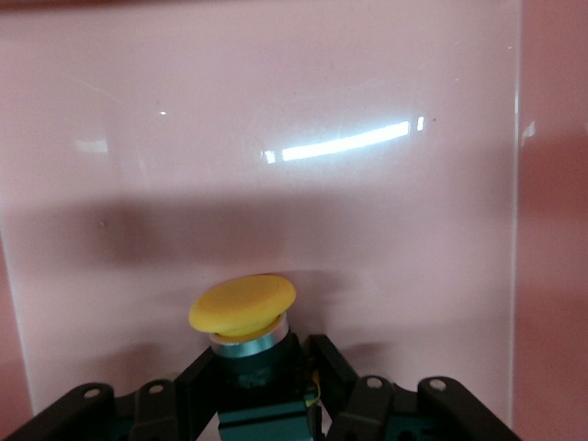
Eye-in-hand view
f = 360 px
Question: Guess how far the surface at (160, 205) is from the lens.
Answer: About 14.7 cm.

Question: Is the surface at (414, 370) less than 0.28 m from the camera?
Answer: Yes.

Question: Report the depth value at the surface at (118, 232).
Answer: About 14.8 cm.

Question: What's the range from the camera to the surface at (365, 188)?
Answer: About 14.6 cm.

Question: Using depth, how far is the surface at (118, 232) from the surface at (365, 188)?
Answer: About 10.4 cm.

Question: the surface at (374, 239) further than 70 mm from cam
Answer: Yes.

